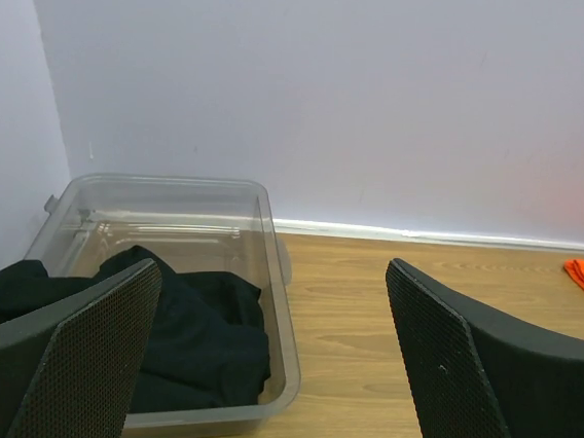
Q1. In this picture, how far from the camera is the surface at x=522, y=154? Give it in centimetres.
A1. 71.8

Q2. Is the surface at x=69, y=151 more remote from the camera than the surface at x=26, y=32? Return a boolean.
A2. true

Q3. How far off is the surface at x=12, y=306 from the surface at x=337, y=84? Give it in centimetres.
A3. 51.1

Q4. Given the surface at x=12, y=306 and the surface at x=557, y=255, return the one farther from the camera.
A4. surface at x=557, y=255

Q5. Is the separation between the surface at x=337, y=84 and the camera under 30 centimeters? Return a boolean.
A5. false

